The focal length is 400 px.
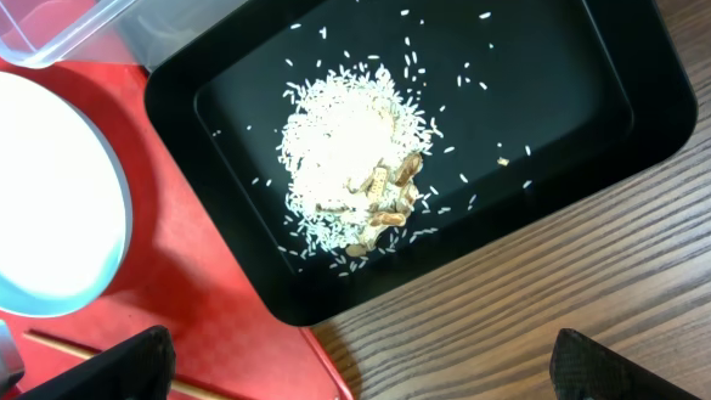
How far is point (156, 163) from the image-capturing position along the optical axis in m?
0.290

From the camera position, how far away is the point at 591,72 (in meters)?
0.234

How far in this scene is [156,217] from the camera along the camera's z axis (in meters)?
0.300

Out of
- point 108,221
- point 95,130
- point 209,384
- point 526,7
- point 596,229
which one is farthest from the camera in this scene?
point 209,384

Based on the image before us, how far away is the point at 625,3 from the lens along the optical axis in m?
0.205

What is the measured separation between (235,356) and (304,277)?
3.71 inches

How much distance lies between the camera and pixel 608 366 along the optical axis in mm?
73

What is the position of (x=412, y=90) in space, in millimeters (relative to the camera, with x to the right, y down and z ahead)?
(37, -70, 251)

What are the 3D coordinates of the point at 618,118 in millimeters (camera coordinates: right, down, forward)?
(161, -50, 237)

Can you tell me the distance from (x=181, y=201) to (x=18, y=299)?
0.170 metres

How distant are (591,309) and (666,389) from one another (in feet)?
0.780

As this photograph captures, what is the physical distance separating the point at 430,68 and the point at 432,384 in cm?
23.0

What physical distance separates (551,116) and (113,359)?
0.251 meters

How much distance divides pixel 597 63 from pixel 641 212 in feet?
0.325

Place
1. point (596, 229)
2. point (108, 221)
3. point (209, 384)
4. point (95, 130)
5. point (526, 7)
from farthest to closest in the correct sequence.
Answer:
point (209, 384), point (108, 221), point (95, 130), point (596, 229), point (526, 7)

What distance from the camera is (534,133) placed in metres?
0.246

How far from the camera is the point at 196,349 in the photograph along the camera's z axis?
32.1 centimetres

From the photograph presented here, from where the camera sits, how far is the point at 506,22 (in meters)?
0.235

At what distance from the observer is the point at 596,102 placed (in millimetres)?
237

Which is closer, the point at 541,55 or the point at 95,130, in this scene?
the point at 541,55

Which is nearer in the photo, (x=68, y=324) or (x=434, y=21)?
(x=434, y=21)

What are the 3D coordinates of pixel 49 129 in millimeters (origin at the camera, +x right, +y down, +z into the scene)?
(-225, -52, 292)

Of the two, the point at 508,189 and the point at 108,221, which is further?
the point at 108,221
